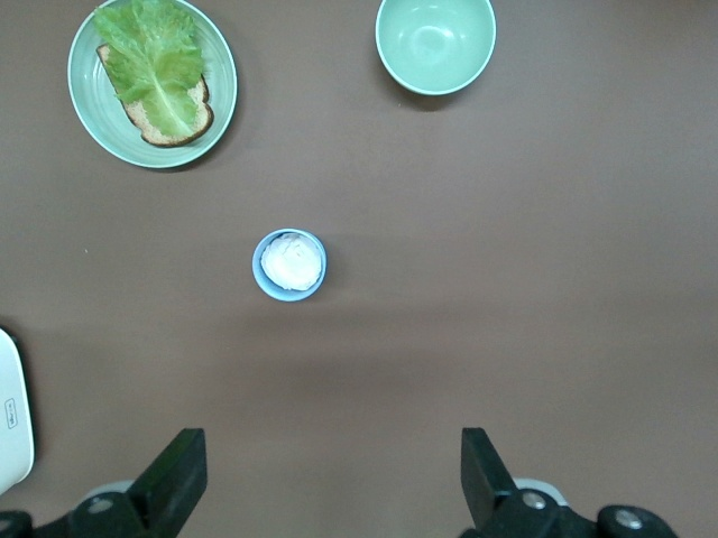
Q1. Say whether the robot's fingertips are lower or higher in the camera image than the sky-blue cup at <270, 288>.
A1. In the camera image, the robot's fingertips appear lower than the sky-blue cup at <270, 288>.

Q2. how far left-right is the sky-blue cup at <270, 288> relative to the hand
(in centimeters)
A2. The TCP must translate sideways to align with the sky-blue cup at <270, 288>, by 10.0 cm left.

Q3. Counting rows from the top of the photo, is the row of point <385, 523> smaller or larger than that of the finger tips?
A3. The row number is larger for point <385, 523>.

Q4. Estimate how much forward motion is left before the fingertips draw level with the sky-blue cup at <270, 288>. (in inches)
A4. Depth-wise, along the approach, the sky-blue cup at <270, 288> lies in front of the fingers by 14.1 in.

